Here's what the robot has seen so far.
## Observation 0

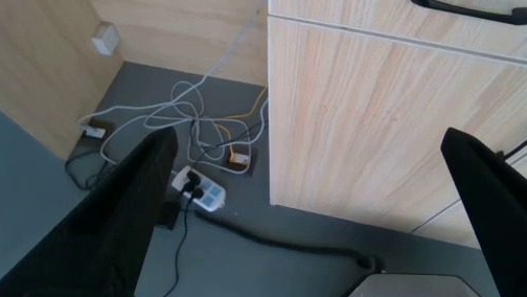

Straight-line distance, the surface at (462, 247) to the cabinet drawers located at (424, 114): 694mm.
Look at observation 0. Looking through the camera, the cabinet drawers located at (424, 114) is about 519mm away.
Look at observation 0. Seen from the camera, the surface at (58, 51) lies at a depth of 1040mm.
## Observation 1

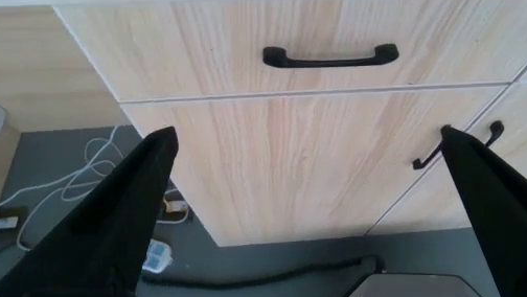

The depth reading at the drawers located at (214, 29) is 295mm.
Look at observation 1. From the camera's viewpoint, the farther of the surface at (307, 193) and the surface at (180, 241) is the surface at (180, 241).
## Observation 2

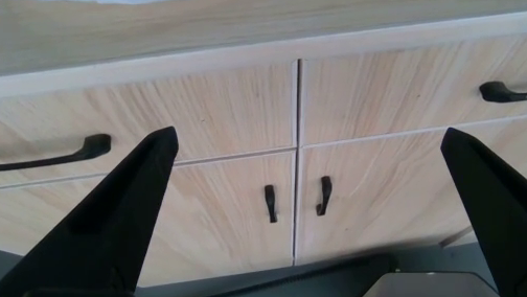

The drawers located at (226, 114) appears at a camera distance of 284mm.
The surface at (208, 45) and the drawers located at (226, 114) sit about 70mm from each other.
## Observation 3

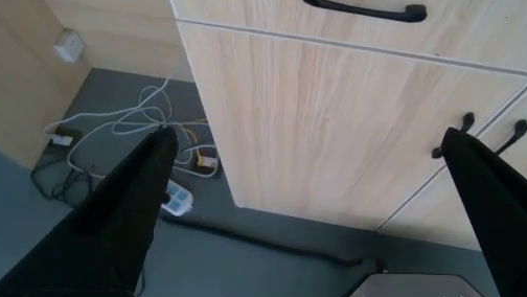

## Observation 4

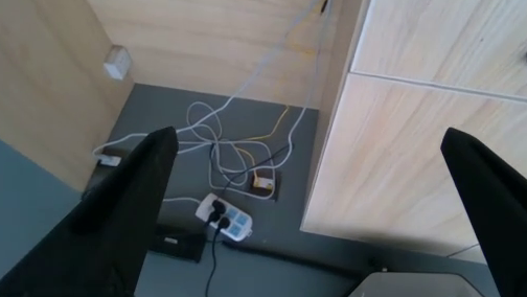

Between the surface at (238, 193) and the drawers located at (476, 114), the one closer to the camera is the drawers located at (476, 114).
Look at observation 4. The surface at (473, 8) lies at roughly 282mm from the camera.
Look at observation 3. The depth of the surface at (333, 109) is 524mm.
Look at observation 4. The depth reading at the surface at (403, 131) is 461mm.
